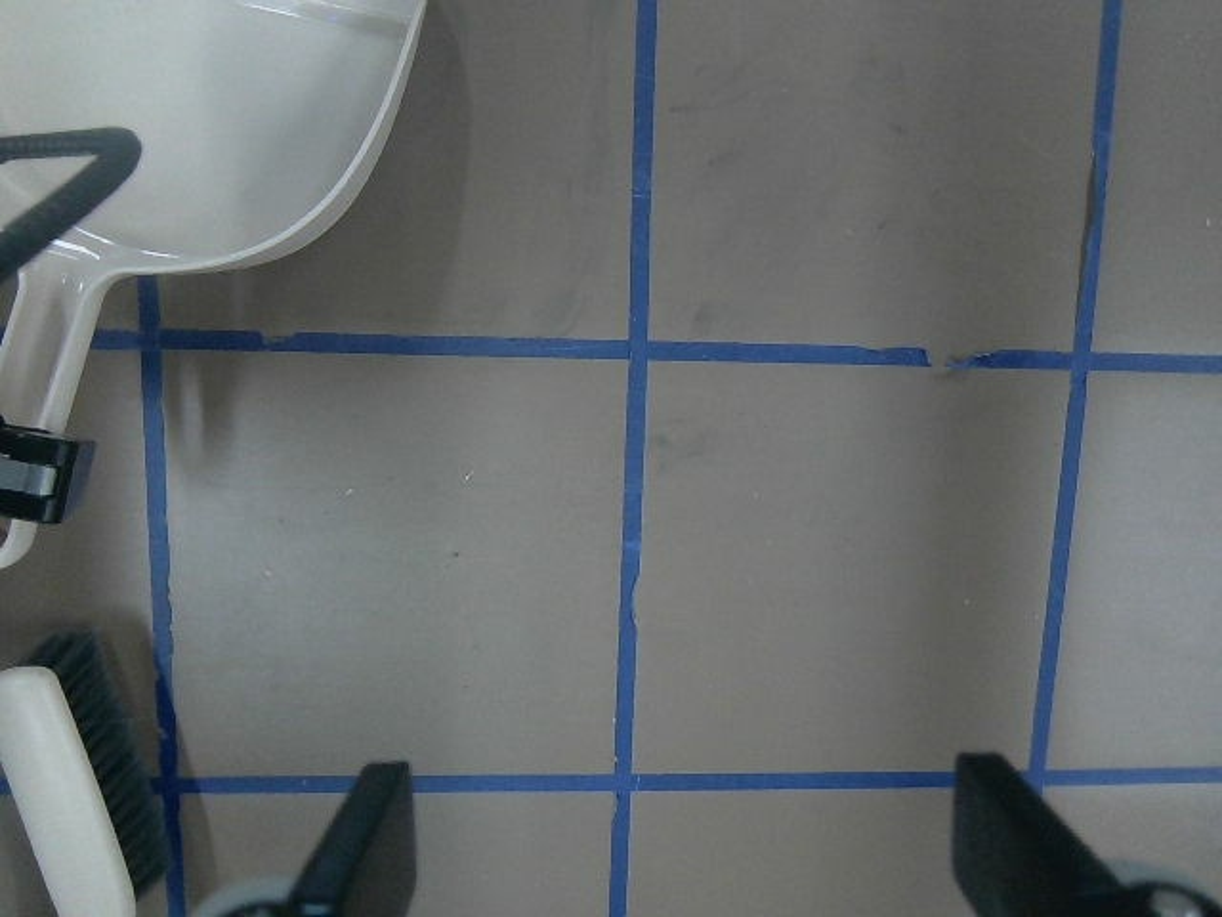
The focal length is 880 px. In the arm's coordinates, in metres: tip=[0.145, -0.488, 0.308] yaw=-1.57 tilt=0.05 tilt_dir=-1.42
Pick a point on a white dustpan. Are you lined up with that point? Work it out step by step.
White dustpan: at (260, 104)
Going straight down, the gripper lands at: (608, 518)
Offset right in the picture: about -0.167 m
Offset up in the picture: about 0.209 m
Picture right, in the arm's axes = (cos(yaw), sin(yaw)) = (cos(-1.57), sin(-1.57)) = (0.001, -1.000)
Picture up, in the arm's axes = (-sin(yaw), cos(yaw)) = (1.000, 0.001)
Move = offset right * picture right + offset up * picture up = -0.167 * (0.001, -1.000) + 0.209 * (1.000, 0.001) = (0.209, 0.167) m
New position = tip + move = (0.145, -0.488) + (0.209, 0.167) = (0.354, -0.321) m
Length of the move = sqrt(0.209^2 + 0.167^2) = 0.268 m
Lined up (within 0.02 m)? 0.268 >= 0.02, so no
